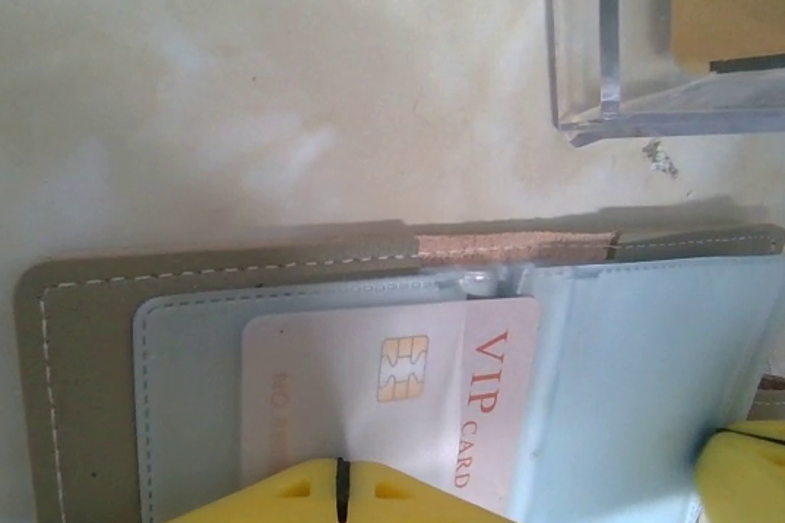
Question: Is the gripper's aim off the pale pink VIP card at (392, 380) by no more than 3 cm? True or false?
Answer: true

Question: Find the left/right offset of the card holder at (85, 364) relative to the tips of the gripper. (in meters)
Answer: 0.035 m to the left

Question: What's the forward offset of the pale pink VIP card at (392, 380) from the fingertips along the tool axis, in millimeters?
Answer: 9 mm

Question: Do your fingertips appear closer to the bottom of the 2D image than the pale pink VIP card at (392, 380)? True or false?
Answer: true

